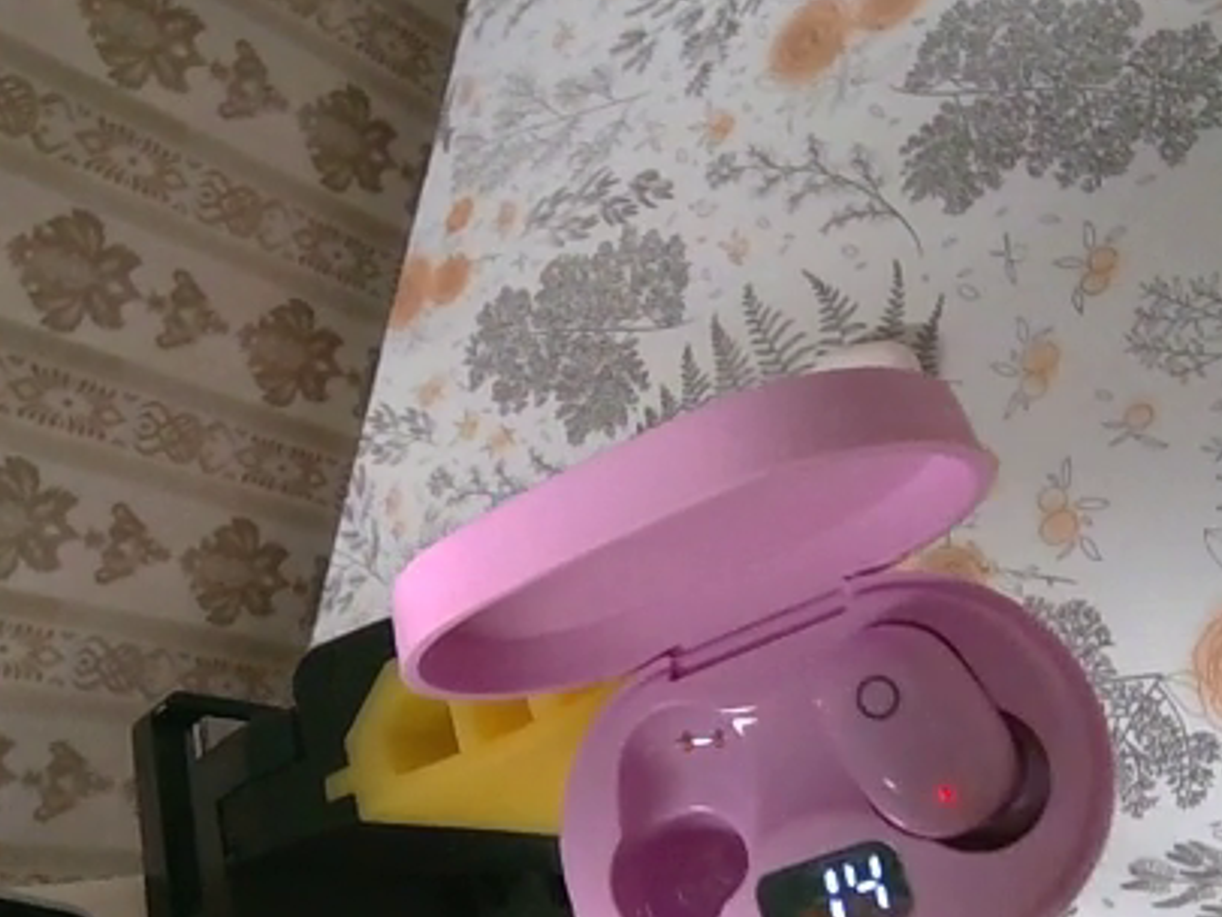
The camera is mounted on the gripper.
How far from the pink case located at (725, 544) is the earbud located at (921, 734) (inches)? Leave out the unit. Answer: 1.1
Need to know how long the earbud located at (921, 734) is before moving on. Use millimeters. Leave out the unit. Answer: 21
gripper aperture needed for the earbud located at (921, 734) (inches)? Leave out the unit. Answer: 0.6
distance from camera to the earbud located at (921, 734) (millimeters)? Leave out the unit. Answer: 109
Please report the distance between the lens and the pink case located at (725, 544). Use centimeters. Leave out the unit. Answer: 12.4
